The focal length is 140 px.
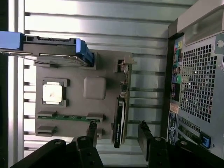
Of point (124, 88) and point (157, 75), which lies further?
point (157, 75)

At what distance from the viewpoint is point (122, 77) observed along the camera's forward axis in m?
0.320

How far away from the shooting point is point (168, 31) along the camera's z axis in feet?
1.000

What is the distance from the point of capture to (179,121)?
0.303m

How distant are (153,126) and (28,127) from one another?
30.1 cm

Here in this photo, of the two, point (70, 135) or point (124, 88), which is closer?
point (124, 88)

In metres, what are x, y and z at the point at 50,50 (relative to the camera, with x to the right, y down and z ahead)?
(-0.074, -0.043, 0.165)

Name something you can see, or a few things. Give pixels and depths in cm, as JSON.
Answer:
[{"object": "gpu", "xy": [121, 116], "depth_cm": 24.8}]

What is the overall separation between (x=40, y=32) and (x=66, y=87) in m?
0.143

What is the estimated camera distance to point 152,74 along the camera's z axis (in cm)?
32.6

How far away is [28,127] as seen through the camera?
1.084 feet

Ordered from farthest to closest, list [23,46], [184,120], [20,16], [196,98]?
[20,16], [184,120], [196,98], [23,46]

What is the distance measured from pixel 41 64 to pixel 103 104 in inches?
6.28

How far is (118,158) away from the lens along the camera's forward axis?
338mm

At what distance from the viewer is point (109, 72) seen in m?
0.318

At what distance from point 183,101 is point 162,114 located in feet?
0.238

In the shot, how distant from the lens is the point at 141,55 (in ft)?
1.059

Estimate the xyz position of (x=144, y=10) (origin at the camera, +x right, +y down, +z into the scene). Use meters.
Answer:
(0.075, -0.172, 0.315)
